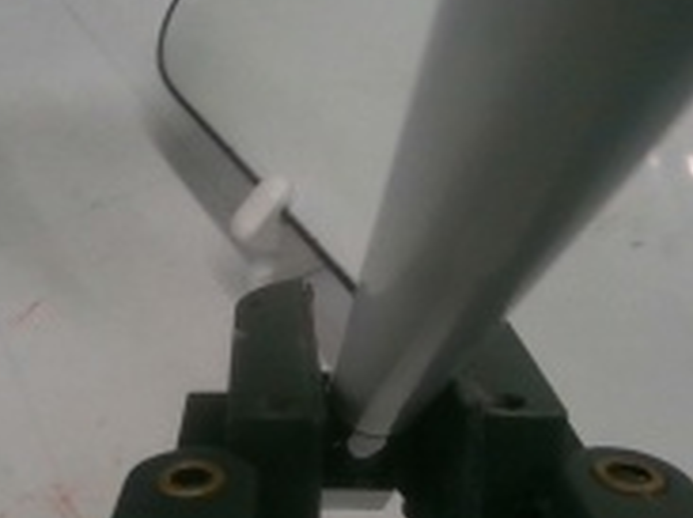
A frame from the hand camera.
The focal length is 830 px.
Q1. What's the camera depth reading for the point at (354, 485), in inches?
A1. 3.8 in

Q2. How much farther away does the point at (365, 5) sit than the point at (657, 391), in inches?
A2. 3.5 in

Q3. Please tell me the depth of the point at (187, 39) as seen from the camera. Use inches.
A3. 12.3 in

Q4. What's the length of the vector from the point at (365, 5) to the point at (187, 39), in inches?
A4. 3.5 in

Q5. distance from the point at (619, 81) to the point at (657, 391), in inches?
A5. 5.5 in

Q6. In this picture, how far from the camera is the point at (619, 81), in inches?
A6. 1.6 in

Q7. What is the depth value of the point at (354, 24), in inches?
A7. 10.1 in

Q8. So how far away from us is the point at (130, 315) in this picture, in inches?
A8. 10.5 in

